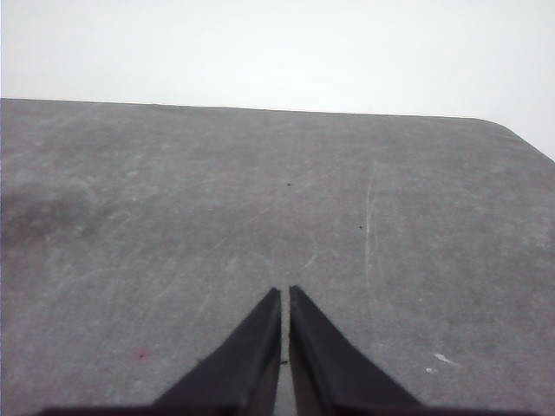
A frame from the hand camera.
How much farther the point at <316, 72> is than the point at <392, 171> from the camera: 16.5cm.
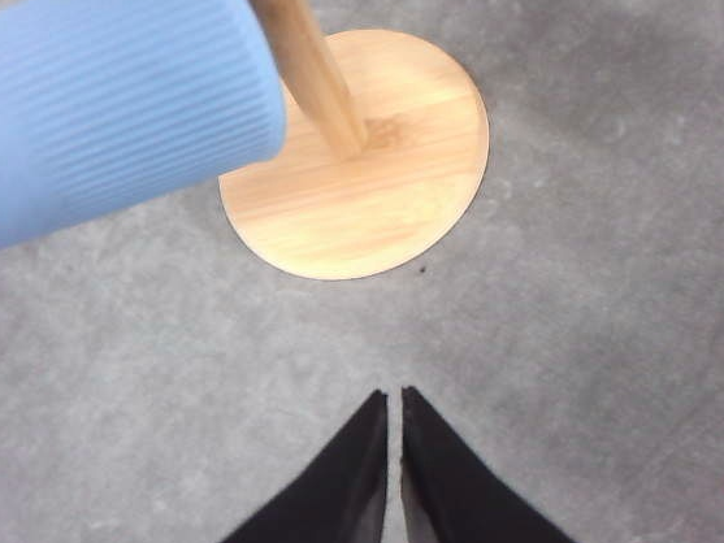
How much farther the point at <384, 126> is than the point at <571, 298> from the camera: 4.2cm.
